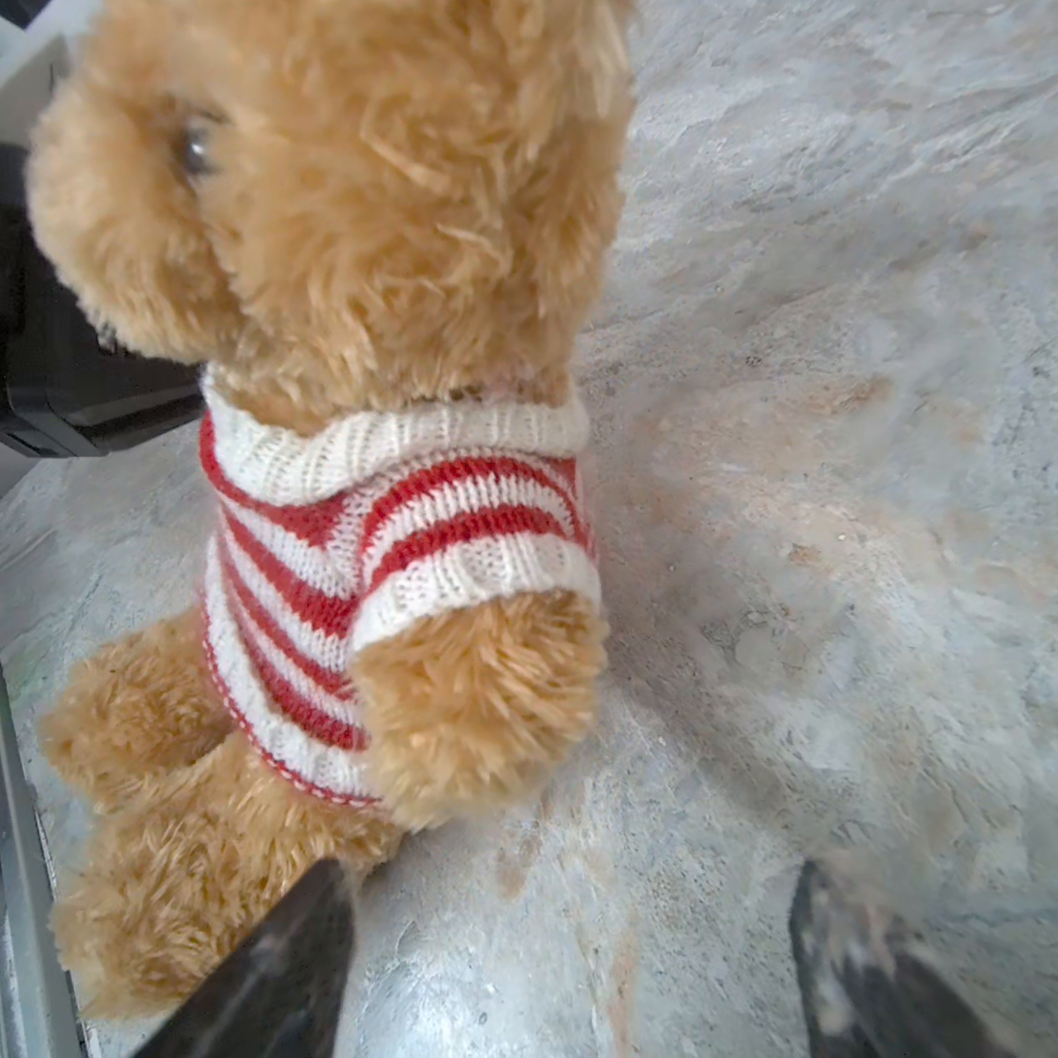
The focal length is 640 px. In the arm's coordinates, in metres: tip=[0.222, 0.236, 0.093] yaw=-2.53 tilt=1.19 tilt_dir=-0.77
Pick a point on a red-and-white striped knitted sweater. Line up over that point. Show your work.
Red-and-white striped knitted sweater: pixel (387, 520)
Spot straight below the gripper: (701, 971)
Gap right in the image ≈ -0.020 m
Gap up in the image ≈ 0.055 m
Image right, in the arm's axes = (cos(yaw), sin(yaw)) = (cos(-2.53), sin(-2.53)) = (-0.819, -0.574)
Image up, in the arm's axes = (-sin(yaw), cos(yaw)) = (0.574, -0.819)
Move = gap right × image right + gap up × image up = -0.020 × (-0.819, -0.574) + 0.055 × (0.574, -0.819) = (0.048, -0.034) m
Target = tip + move = (0.222, 0.236) + (0.048, -0.034) = (0.270, 0.202) m
Distance to move = √(0.048² + (-0.034)²) = 0.059 m
Lined up already (within 0.02 m)? 0.059 ≥ 0.02, so no
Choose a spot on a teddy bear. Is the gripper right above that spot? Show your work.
Teddy bear: pixel (323, 163)
Spot straight below the gripper: (701, 971)
Gap right in the image ≈ -0.002 m
Gap up in the image ≈ 0.074 m
Image right, in the arm's axes = (cos(yaw), sin(yaw)) = (cos(-2.53), sin(-2.53)) = (-0.819, -0.574)
Image up, in the arm's axes = (-sin(yaw), cos(yaw)) = (0.574, -0.819)
Move = gap right × image right + gap up × image up = -0.002 × (-0.819, -0.574) + 0.074 × (0.574, -0.819) = (0.044, -0.059) m
Target = tip + move = (0.222, 0.236) + (0.044, -0.059) = (0.266, 0.177) m
Distance to move = √(0.044² + (-0.059)²) = 0.074 m
Lined up (within 0.02 m)? 0.074 ≥ 0.02, so no
